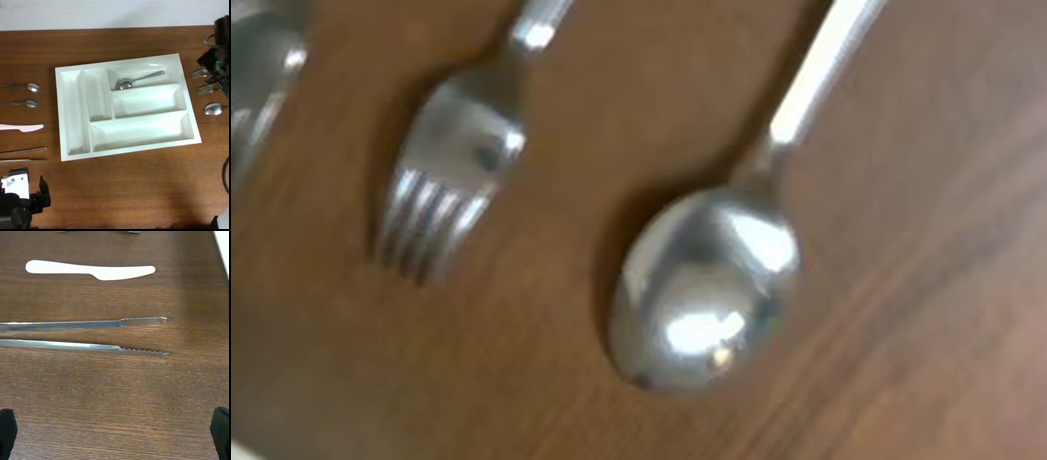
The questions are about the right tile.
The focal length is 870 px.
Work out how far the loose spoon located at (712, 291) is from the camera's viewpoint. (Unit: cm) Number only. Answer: 24.8
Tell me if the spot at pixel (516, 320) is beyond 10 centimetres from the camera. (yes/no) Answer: yes
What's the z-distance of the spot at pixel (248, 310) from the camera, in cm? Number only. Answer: 24.5
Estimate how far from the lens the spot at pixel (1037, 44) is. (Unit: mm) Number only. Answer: 247
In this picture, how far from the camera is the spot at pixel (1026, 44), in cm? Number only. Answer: 24.7
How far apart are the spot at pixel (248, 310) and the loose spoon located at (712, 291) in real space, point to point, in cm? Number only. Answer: 13.5
